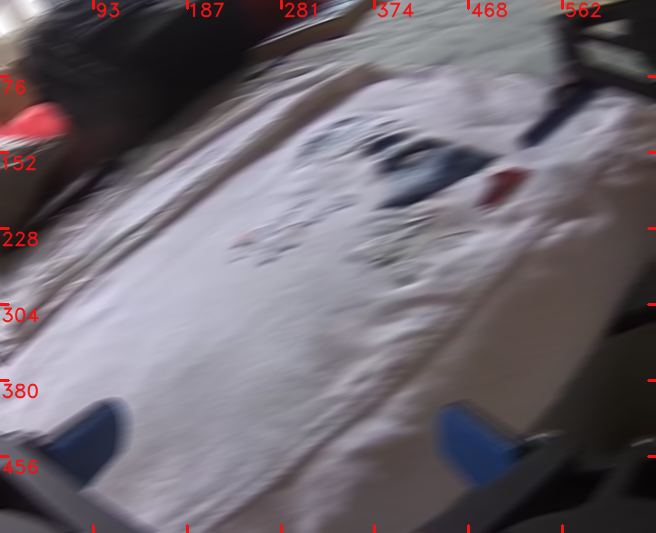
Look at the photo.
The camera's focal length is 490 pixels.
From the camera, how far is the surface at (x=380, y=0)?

approximately 869mm

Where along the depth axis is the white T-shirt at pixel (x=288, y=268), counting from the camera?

approximately 255mm

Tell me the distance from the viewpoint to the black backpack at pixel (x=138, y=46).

approximately 629mm

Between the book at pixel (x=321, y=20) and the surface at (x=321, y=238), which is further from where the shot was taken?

the book at pixel (x=321, y=20)

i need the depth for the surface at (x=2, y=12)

approximately 1873mm

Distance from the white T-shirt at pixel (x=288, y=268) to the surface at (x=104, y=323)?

approximately 137mm

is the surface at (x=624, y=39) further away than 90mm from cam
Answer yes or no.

yes

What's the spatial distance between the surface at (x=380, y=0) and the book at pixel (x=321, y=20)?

approximately 187mm

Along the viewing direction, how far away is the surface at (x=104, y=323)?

approximately 296mm

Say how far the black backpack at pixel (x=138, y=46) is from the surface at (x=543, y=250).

approximately 649mm

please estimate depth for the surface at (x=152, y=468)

approximately 184mm

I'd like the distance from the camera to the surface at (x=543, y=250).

approximately 200mm

